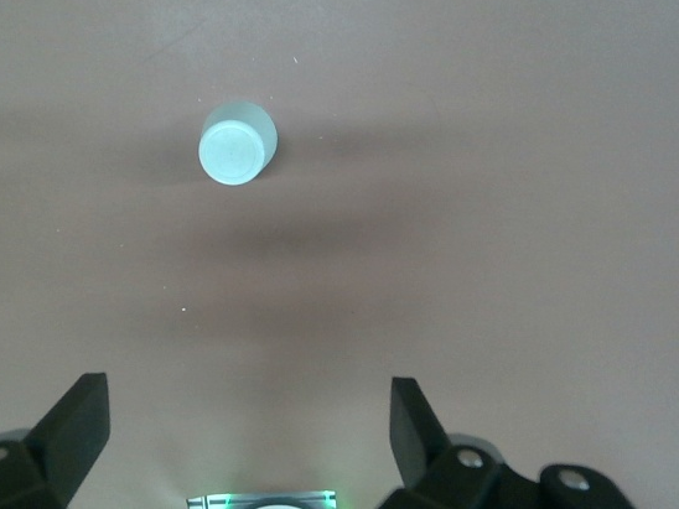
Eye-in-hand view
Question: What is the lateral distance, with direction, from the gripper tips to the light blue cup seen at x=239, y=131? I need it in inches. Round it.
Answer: left: 1

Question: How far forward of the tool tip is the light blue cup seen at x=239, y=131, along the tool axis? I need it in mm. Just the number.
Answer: 251

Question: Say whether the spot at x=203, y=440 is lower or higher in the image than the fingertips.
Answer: lower

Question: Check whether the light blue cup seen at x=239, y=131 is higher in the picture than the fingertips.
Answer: yes

